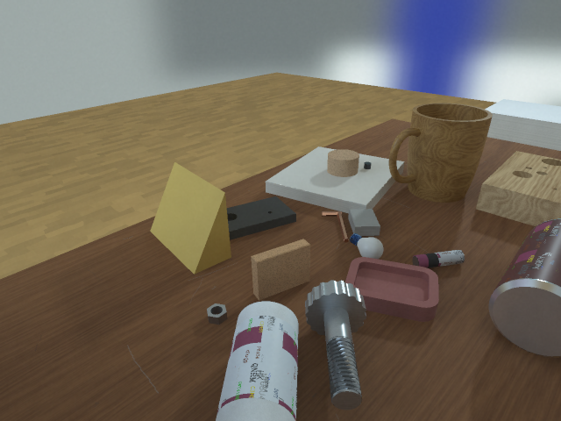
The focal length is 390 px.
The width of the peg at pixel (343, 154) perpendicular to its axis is 46 mm.
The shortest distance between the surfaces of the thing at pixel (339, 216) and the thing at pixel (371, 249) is 11 mm.
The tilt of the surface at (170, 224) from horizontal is 60 deg.
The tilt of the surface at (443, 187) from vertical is 9 deg.
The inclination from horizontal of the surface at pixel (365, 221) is 2 deg.
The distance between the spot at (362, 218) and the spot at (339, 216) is 35 mm.
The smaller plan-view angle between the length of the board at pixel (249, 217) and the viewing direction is 64 deg.
